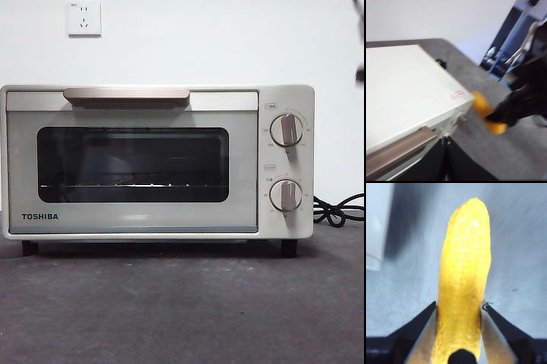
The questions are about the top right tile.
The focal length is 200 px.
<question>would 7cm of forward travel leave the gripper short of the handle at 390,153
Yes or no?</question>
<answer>Yes.</answer>
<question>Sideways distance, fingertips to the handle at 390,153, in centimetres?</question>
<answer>left 7.5</answer>
